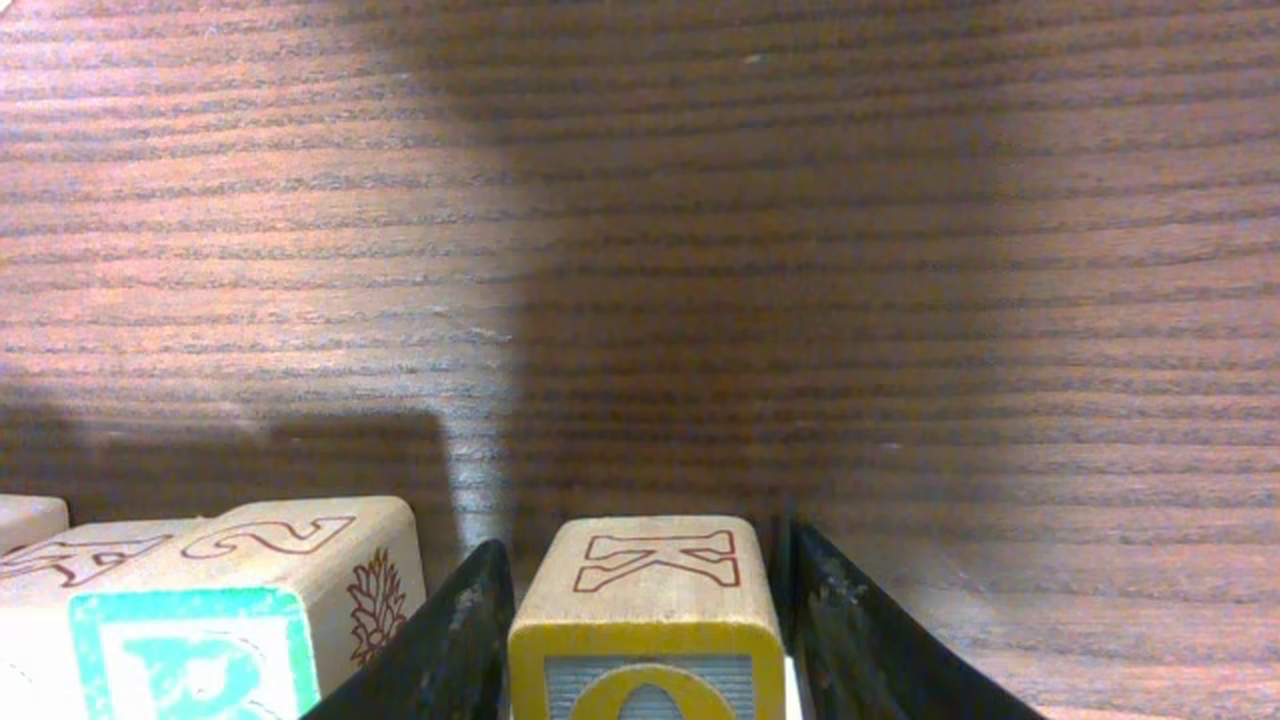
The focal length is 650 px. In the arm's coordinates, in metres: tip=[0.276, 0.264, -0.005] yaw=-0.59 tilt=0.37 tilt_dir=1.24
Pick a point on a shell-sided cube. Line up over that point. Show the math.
Shell-sided cube: at (647, 641)
Going straight down, the gripper lands at: (632, 595)
Gap right in the image ≈ 0.004 m
Gap up in the image ≈ 0.006 m, ignoring height (the point only appears below the landing spot because of the viewpoint)
Image right, in the arm's axes = (cos(yaw), sin(yaw)) = (cos(-0.59), sin(-0.59)) = (0.831, -0.556)
Image up, in the arm's axes = (-sin(yaw), cos(yaw)) = (0.556, 0.831)
Move = gap right * image right + gap up * image up = 0.004 * (0.831, -0.556) + 0.006 * (0.556, 0.831) = (0.007, 0.003) m
Target = tip + move = (0.276, 0.264) + (0.007, 0.003) = (0.283, 0.267) m
Distance to move = sqrt(0.007^2 + 0.003^2) = 0.008 m
Lined up before moving (within 0.02 m)? 0.008 < 0.02, so yes
